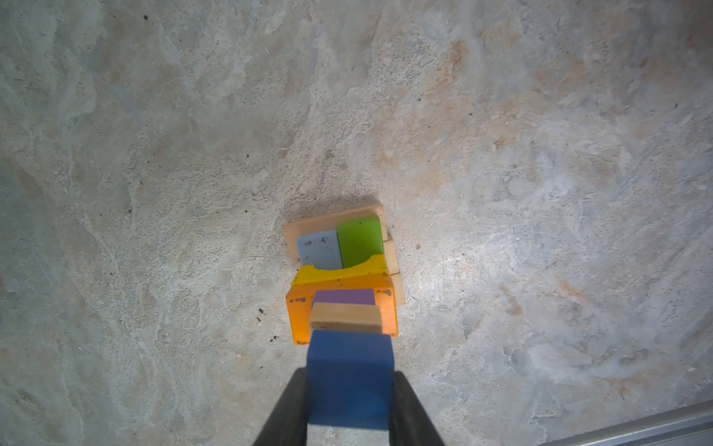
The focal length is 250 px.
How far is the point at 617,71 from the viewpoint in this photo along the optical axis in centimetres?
16.0

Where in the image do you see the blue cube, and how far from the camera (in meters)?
(349, 371), 0.087 meters

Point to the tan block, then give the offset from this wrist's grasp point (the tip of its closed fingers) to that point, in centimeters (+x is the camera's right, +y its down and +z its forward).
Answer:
[345, 319], offset (0.2, -1.9, 1.0)

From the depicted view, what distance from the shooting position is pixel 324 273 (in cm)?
15.1

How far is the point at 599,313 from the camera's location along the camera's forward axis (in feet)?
0.653

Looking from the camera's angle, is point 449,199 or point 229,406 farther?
point 229,406

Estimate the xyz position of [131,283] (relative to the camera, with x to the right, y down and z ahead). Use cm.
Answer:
(-18.8, 3.7, 22.0)

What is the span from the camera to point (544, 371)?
21.5 centimetres

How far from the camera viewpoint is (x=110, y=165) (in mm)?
197

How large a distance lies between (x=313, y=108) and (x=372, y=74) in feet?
0.150

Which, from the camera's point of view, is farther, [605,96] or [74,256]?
[74,256]

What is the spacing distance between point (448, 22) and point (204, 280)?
10.02 inches

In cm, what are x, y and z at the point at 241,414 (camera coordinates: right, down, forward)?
(-10.1, 16.3, 24.7)

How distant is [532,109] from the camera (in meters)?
0.169

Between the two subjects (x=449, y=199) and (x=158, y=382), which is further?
(x=158, y=382)

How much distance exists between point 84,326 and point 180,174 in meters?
0.175

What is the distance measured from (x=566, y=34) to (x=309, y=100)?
0.553 ft

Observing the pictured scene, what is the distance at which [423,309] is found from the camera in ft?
0.684

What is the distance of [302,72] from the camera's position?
17.3 cm
